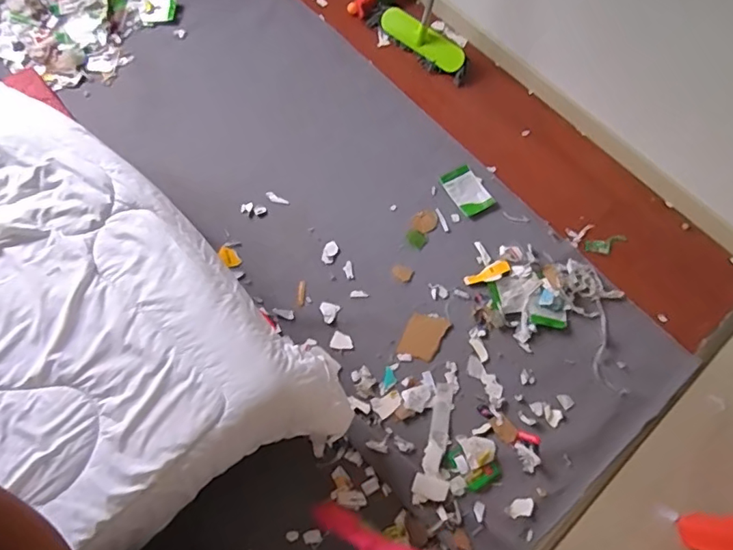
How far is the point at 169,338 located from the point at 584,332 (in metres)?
1.15

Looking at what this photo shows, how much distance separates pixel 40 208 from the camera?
1.26m

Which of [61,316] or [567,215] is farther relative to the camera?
[567,215]

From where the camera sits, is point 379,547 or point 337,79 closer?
point 379,547

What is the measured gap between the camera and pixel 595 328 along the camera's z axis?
5.146ft

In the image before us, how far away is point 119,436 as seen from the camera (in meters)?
1.08

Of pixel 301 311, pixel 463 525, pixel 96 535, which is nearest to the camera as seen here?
pixel 96 535

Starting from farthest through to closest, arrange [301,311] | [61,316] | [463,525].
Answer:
1. [301,311]
2. [463,525]
3. [61,316]

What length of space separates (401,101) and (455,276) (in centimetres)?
65.3

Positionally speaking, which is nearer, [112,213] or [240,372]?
[240,372]

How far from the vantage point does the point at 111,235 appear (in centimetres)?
124.2

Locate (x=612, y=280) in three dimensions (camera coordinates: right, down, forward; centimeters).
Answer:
(75.6, 1.8, 162.1)

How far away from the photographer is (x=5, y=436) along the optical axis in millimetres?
1072

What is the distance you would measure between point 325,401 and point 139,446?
396mm

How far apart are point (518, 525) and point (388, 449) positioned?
0.38m

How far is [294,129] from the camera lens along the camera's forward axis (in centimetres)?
179.4

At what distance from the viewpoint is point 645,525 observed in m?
1.39

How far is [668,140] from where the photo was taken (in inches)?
66.22

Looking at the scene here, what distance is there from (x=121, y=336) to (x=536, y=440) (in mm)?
1083

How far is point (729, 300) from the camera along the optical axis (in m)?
1.59

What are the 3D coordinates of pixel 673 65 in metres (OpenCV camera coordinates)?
(0.951, -0.650, 1.634)

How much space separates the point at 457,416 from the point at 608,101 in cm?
116.2

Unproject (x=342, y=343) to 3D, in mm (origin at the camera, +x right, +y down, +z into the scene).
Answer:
(-71, 201, 1541)
